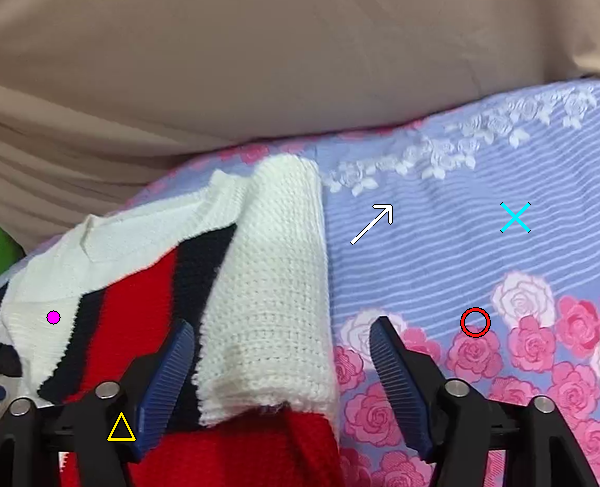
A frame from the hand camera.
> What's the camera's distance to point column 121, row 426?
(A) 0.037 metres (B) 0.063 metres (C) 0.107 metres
B
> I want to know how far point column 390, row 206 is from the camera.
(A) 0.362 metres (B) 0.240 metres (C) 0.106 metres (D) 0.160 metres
B
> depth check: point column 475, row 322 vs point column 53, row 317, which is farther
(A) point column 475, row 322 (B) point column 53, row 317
B
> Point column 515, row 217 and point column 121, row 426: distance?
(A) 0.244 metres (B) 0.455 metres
A
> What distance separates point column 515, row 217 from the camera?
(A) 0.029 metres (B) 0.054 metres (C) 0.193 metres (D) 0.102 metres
C
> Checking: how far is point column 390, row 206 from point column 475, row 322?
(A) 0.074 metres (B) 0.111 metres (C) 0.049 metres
B
